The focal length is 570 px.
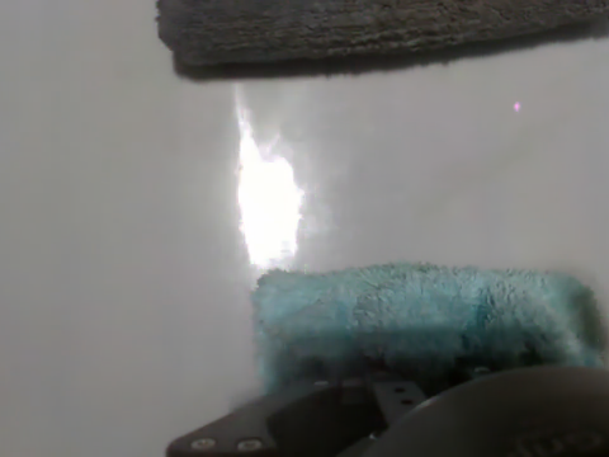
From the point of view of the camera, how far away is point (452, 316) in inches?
6.20

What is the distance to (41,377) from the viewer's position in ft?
0.768

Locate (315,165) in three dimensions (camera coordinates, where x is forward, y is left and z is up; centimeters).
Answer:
(24.3, -0.5, 2.7)

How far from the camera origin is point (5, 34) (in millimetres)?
245

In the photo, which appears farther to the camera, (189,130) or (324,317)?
(189,130)

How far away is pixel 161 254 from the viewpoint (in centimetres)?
23.9

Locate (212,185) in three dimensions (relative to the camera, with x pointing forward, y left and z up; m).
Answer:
(0.241, 0.039, 0.018)

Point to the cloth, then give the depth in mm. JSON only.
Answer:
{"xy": [419, 317], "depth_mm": 158}

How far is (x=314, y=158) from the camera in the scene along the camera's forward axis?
243 mm

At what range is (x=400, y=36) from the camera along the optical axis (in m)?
0.221

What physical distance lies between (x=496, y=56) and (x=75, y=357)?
217 millimetres

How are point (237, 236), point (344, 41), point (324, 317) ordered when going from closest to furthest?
point (324, 317) → point (344, 41) → point (237, 236)

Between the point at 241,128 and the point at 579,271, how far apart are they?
155 millimetres

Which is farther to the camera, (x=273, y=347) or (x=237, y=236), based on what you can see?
(x=237, y=236)

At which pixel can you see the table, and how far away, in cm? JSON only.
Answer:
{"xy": [51, 254], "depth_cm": 23.8}

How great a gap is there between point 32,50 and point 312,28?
0.397 feet

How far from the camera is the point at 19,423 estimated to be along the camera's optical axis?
23.2 centimetres

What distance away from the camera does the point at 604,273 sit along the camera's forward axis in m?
0.241

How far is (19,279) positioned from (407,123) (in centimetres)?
17.4
